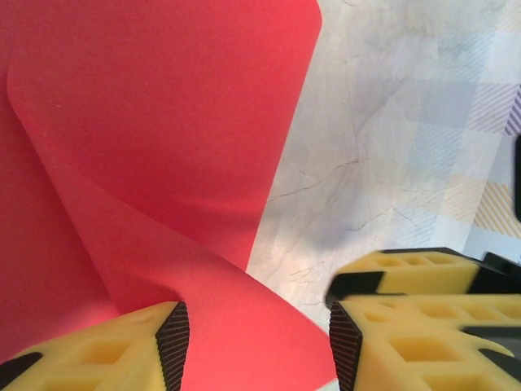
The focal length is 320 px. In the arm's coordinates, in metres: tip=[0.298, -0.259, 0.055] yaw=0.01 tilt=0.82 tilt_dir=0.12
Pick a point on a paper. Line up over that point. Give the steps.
Paper: pixel (163, 122)
Spot straight below the gripper: (192, 273)
Error right in the image ≈ -0.003 m
Error up in the image ≈ 0.053 m
Image right, in the arm's axes = (cos(yaw), sin(yaw)) = (cos(0.01), sin(0.01)) = (1.000, 0.010)
Image up, in the arm's axes = (-sin(yaw), cos(yaw)) = (-0.010, 1.000)
Move = error right * image right + error up * image up = -0.003 * (1.000, 0.010) + 0.053 * (-0.010, 1.000) = (-0.004, 0.053) m
New position = tip + move = (0.298, -0.259) + (-0.004, 0.053) = (0.294, -0.206) m
Length of the move = sqrt((-0.004)^2 + 0.053^2) = 0.053 m
Lined up before the move (within 0.02 m)? 0.053 >= 0.02, so no
